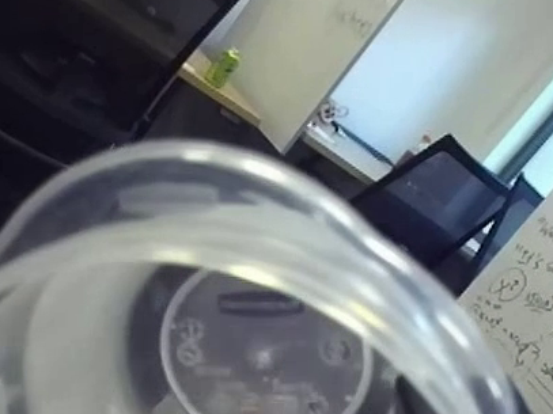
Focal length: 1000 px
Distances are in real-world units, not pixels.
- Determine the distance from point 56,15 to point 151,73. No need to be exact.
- approx. 0.3 metres
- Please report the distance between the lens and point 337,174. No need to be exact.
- approx. 4.1 metres
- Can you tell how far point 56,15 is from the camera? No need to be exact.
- approx. 3.0 metres
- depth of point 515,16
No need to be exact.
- approx. 4.7 metres
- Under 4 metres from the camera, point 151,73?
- yes
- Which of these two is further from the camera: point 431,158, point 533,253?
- point 431,158
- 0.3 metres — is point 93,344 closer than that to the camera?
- yes
